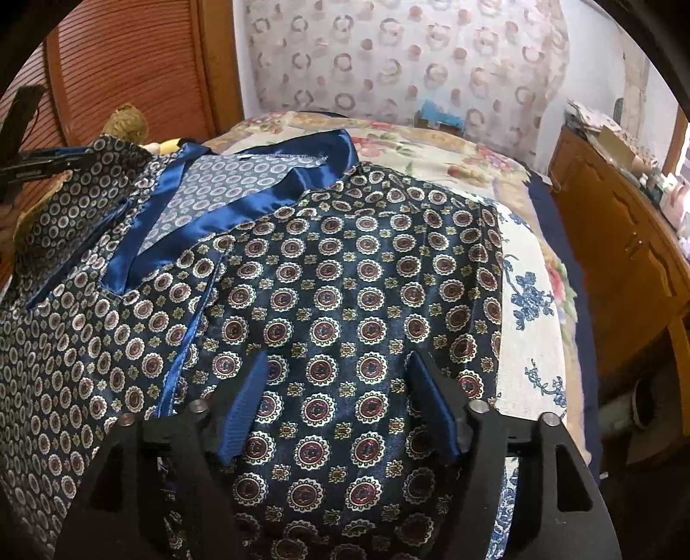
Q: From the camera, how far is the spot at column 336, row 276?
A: 150mm.
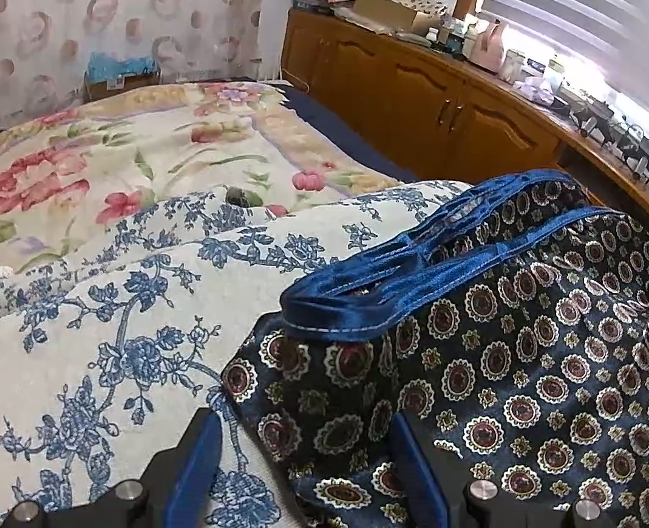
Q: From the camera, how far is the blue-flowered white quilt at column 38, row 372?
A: 113mm.
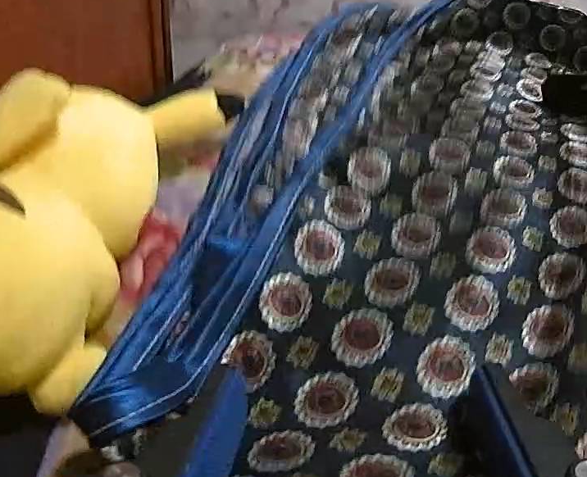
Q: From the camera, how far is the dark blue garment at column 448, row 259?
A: 150mm.
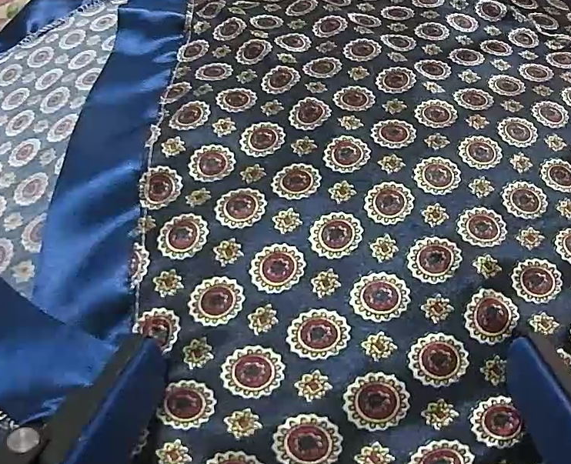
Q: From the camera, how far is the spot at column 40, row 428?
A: 75mm.
